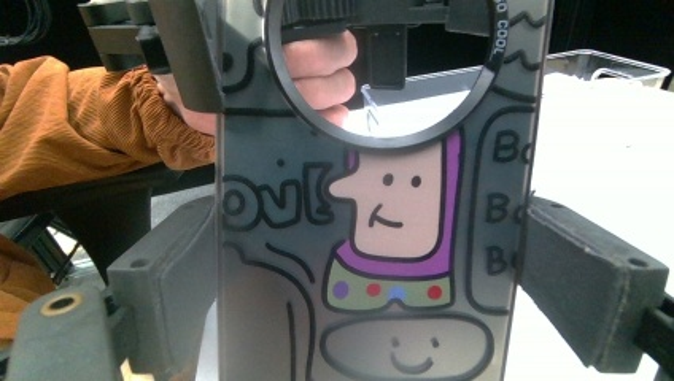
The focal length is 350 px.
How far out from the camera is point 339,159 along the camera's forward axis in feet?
0.232

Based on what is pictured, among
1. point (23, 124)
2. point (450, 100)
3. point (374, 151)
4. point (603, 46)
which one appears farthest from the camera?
point (603, 46)

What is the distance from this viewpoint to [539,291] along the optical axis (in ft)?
0.251

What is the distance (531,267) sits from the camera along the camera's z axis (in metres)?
0.077

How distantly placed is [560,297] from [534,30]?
0.055m

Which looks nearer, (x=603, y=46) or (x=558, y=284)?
(x=558, y=284)

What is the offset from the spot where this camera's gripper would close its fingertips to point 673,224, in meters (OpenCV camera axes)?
(0.229, 0.018, 0.131)

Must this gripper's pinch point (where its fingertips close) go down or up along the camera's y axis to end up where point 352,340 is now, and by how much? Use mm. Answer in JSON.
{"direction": "down", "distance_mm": 27}

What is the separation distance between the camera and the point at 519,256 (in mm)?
77

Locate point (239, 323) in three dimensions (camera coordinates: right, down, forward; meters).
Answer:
(-0.022, 0.030, 0.078)

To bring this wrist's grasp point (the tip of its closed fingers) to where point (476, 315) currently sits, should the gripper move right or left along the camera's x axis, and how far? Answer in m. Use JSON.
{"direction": "right", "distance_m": 0.022}

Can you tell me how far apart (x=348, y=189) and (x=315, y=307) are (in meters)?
0.027

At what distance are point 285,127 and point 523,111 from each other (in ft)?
0.161

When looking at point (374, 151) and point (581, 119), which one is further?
point (581, 119)

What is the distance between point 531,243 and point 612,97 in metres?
0.318

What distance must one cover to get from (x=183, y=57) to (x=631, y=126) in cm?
40.8

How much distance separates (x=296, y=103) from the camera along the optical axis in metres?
0.068

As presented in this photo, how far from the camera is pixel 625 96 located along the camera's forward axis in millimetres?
303

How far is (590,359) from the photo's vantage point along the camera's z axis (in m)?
0.068

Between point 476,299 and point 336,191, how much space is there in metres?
0.039

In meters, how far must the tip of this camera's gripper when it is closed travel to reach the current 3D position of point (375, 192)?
0.041

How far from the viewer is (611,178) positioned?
0.966ft

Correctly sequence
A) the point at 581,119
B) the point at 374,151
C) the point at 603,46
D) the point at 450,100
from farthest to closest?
the point at 603,46, the point at 450,100, the point at 581,119, the point at 374,151

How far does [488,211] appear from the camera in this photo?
0.074m

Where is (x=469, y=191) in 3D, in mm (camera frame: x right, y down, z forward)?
(28, 0, 73)

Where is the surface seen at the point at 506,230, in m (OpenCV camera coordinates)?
(0.037, 0.009, 0.075)
